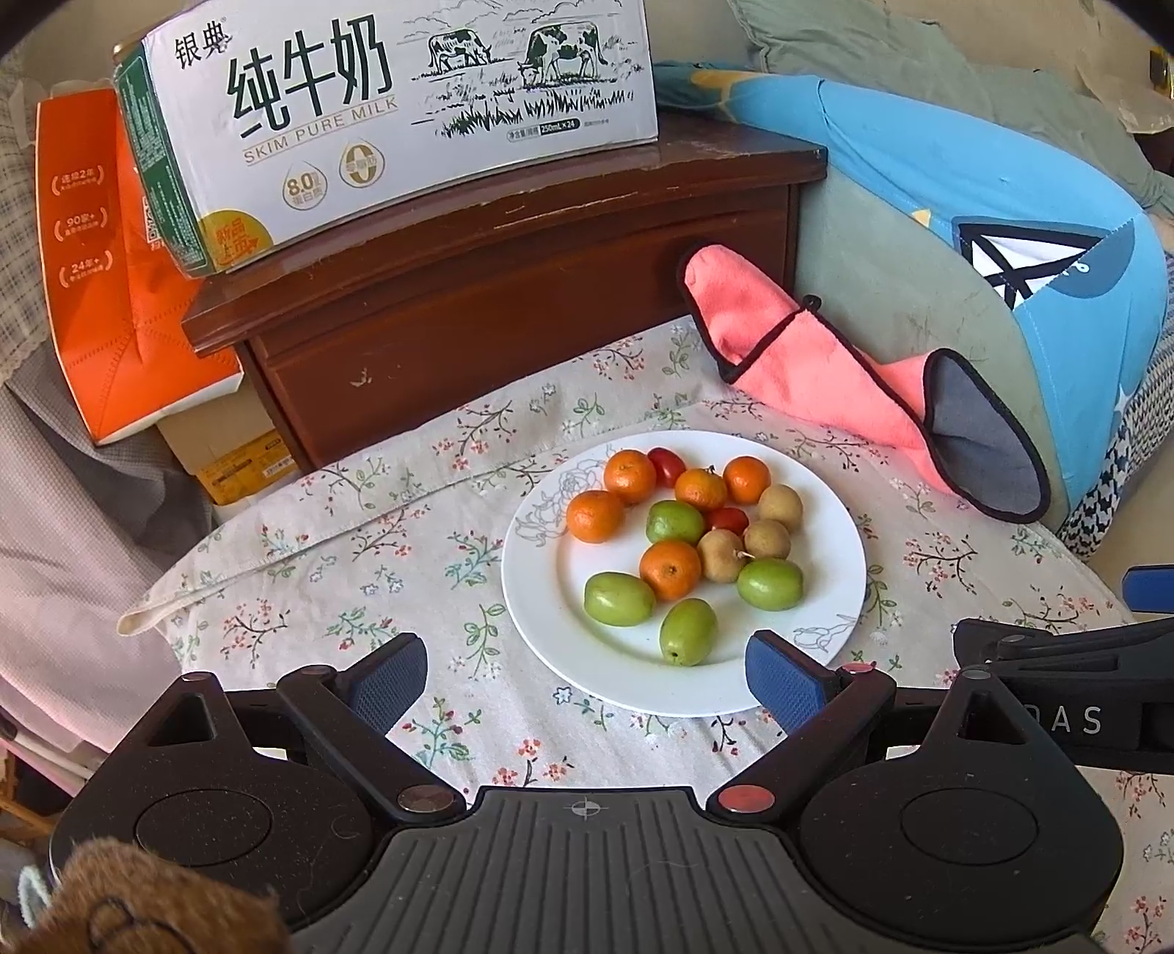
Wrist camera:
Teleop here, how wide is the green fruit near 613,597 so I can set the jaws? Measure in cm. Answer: 3.5 cm
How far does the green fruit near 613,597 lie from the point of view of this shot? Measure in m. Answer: 0.265 m
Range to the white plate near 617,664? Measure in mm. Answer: 256 mm
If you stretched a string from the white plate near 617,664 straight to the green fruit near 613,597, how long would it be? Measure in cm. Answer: 3.3 cm
